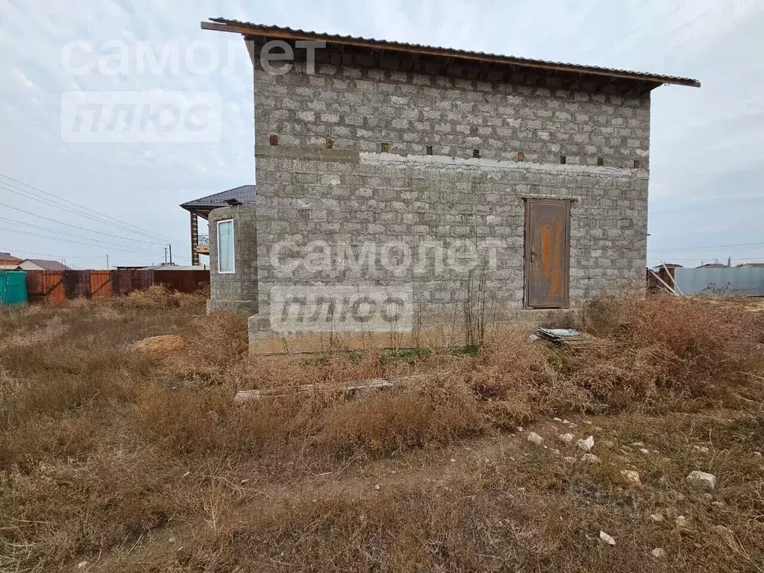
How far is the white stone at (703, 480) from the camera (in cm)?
242.4
